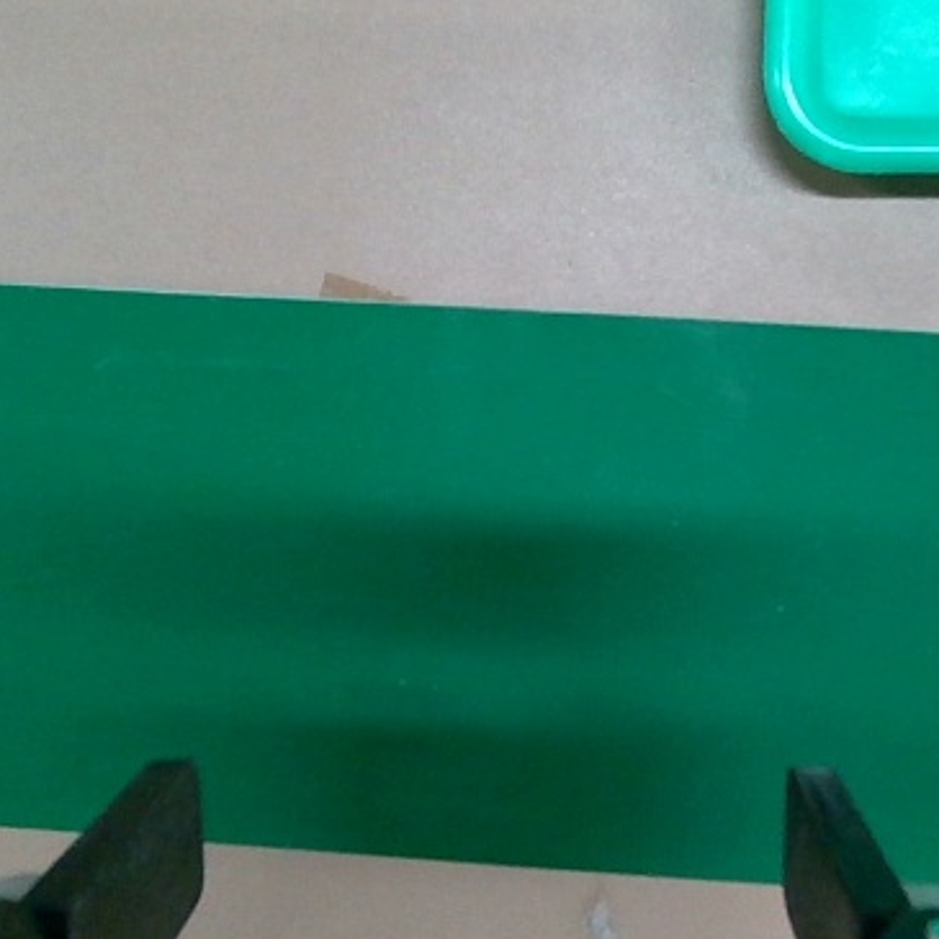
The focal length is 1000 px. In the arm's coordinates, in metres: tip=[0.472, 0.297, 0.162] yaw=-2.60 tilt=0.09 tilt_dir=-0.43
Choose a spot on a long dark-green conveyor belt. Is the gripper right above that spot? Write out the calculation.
Long dark-green conveyor belt: pixel (513, 587)
Where the gripper would land: (542, 642)
Error right in the picture ≈ -0.007 m
Error up in the picture ≈ 0.015 m
Picture right, in the arm's axes = (cos(yaw), sin(yaw)) = (cos(-2.60), sin(-2.60)) = (-0.857, -0.516)
Picture up, in the arm's axes = (-sin(yaw), cos(yaw)) = (0.516, -0.857)
Move = error right × picture right + error up × picture up = -0.007 × (-0.857, -0.516) + 0.015 × (0.516, -0.857) = (0.014, -0.009) m
Target = tip + move = (0.472, 0.297) + (0.014, -0.009) = (0.486, 0.288) m
Length of the move = √(0.014² + (-0.009)²) = 0.017 m
Lined up (within 0.02 m)? 0.017 < 0.02, so yes
